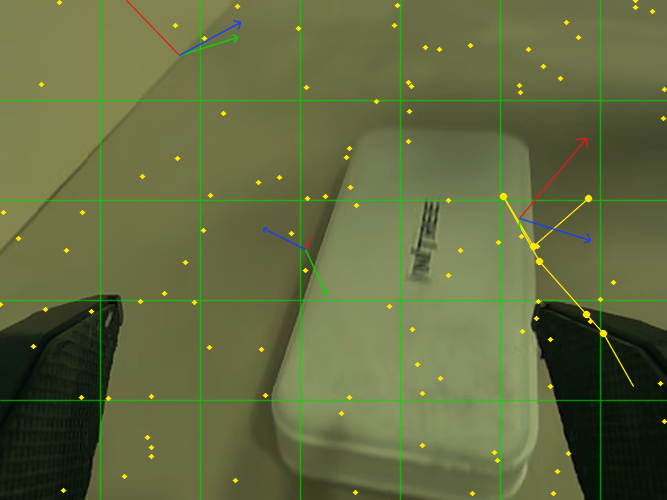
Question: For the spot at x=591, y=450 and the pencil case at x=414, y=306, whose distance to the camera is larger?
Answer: the pencil case at x=414, y=306

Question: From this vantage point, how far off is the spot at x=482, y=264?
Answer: roughly 24.3 cm

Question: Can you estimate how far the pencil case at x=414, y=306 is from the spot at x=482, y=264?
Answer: roughly 3.7 cm

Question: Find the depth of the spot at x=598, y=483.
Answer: roughly 8.4 cm

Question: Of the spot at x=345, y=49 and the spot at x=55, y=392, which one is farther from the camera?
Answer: the spot at x=345, y=49

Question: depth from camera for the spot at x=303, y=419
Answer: roughly 19.2 cm

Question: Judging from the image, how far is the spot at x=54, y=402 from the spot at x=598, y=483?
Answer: roughly 7.1 cm

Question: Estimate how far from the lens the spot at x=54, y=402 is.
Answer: roughly 7.1 cm

